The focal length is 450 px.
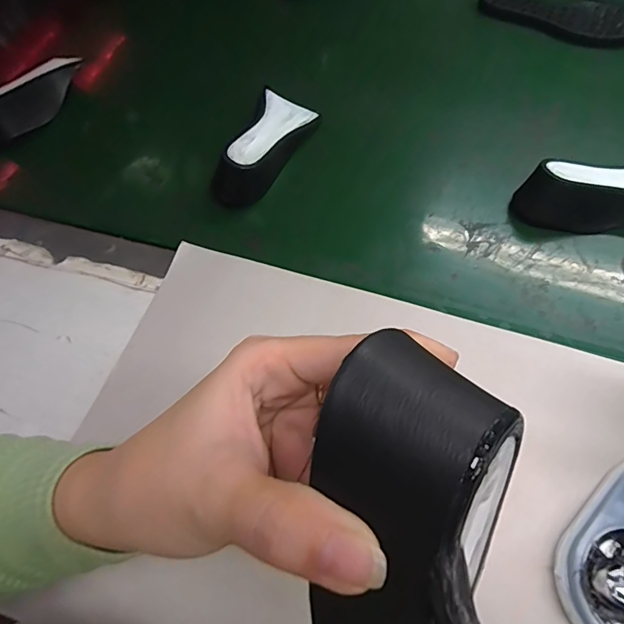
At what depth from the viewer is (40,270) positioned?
48.0 cm

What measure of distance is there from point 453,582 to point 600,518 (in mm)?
253

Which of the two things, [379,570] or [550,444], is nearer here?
[379,570]

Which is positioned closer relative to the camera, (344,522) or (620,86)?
(344,522)

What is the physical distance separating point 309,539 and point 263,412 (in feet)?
0.237

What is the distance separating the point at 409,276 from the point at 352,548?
1.137 feet

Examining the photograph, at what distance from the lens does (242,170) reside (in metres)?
0.475

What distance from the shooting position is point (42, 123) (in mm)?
605

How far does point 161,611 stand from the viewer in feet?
1.089

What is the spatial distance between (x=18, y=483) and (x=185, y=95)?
2.405 feet

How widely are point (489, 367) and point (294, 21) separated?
67.8cm

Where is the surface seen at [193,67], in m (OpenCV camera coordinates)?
(-0.201, -0.420, 0.754)

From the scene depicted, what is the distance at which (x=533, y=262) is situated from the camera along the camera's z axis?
43.0 centimetres

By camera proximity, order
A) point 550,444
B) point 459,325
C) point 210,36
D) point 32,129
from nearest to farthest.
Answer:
point 550,444 < point 459,325 < point 32,129 < point 210,36

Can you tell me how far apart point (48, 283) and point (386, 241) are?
34.5 centimetres

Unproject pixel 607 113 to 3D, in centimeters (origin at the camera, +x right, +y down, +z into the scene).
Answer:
(36.4, -24.4, 50.6)

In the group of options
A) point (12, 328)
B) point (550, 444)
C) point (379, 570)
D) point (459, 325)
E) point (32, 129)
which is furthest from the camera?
point (32, 129)

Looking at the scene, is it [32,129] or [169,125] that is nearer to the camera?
[32,129]

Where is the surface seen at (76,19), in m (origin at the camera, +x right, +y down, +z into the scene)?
(-0.330, -0.414, 0.628)

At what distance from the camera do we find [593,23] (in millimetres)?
560

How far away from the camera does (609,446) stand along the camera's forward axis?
336mm

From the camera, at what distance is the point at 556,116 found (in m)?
0.513

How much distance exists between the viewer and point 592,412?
347mm
